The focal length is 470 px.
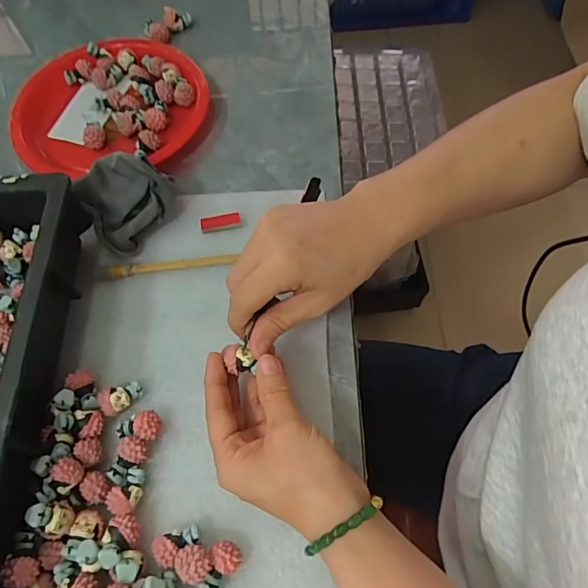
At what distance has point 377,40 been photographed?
1.778m

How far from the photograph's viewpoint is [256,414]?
0.305 meters

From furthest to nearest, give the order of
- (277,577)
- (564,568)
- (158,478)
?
1. (158,478)
2. (277,577)
3. (564,568)

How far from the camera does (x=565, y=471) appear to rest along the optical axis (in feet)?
0.728

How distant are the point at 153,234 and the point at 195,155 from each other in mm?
96

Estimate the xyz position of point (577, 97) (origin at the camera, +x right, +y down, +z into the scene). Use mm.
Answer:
(186, -128, 322)

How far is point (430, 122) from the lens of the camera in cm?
92.6

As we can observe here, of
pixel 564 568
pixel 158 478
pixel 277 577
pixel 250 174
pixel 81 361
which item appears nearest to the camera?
pixel 564 568

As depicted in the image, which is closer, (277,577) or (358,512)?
(358,512)

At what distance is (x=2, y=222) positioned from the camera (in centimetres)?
36.9

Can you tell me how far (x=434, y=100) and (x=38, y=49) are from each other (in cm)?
72.9

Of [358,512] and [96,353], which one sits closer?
[358,512]

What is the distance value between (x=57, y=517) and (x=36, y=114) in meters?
0.375

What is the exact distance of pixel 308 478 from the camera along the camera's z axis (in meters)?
0.244

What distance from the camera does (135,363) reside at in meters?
0.345

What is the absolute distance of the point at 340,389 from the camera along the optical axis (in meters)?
0.333

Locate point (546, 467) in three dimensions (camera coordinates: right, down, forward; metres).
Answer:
(0.128, 0.088, 0.238)

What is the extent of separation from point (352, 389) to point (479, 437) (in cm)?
13.6

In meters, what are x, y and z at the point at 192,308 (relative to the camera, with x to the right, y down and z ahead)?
(-0.078, 0.012, 0.364)

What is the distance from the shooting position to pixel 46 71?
1.568ft

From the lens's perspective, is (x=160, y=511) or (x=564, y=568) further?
(x=160, y=511)

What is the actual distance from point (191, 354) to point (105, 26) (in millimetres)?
430

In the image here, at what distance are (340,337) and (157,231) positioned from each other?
0.176 meters
